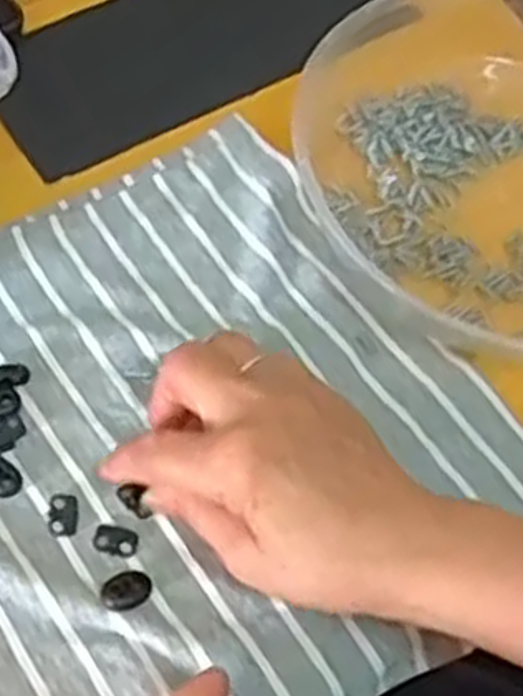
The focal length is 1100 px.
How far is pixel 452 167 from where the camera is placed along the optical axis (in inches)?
23.14

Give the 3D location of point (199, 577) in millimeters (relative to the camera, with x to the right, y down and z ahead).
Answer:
(-26, 96, 460)

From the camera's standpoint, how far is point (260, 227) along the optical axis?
54.9 centimetres

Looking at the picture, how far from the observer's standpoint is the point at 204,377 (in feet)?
1.442

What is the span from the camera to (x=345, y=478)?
16.32 inches

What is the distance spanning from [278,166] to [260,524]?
0.729 feet

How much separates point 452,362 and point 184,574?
0.529 feet

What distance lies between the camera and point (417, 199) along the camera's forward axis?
56.9cm

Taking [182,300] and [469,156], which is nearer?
[182,300]

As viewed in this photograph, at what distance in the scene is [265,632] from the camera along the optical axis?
45.2 centimetres

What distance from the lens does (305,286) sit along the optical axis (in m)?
0.537

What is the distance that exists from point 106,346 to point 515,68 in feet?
0.896

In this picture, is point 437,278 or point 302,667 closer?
point 302,667

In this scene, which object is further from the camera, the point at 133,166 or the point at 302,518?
the point at 133,166

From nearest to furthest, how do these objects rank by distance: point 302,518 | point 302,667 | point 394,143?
point 302,518 < point 302,667 < point 394,143

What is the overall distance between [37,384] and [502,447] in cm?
20.9

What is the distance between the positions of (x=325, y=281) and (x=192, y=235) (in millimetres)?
69

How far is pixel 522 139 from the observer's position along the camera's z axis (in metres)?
0.601

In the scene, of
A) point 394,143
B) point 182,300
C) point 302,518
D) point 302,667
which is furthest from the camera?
point 394,143

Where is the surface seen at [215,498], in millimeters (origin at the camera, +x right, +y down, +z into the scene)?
(-17, 56, 415)

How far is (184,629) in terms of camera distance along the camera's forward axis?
0.446 metres

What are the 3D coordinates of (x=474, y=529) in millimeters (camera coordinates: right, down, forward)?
(76, 66, 414)

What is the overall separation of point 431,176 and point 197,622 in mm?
266
